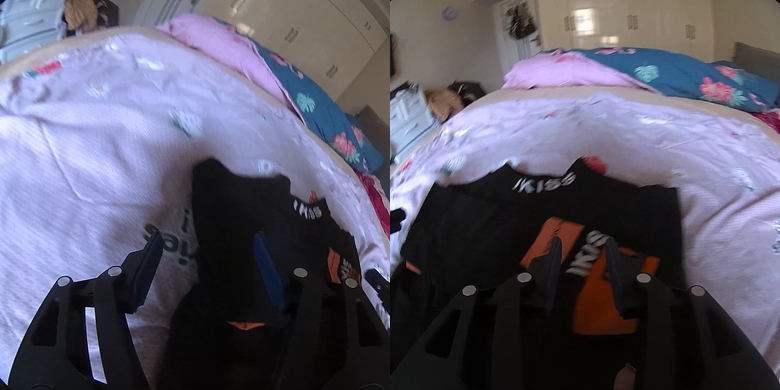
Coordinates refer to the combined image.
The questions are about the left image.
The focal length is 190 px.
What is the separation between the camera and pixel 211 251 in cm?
14.2

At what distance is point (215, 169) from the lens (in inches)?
7.78

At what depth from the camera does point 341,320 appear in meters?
0.04

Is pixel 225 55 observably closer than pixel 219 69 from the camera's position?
No

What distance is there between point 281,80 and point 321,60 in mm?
1912

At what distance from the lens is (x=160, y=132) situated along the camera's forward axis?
0.677 feet

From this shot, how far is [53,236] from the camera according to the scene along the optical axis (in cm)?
10.8

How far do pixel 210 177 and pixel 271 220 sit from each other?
3.14 inches

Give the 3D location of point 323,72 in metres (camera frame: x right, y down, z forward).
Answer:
(1.780, -1.730, 1.694)

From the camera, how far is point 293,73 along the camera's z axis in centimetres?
77.5

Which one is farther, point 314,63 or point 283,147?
point 314,63

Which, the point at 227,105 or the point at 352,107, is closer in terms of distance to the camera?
the point at 227,105

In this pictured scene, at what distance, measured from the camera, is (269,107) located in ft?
1.74

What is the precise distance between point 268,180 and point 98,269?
0.784 ft

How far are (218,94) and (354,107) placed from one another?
2.67 metres

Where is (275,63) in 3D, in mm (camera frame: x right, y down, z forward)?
(446, -747, 779)

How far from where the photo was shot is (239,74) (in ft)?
2.65
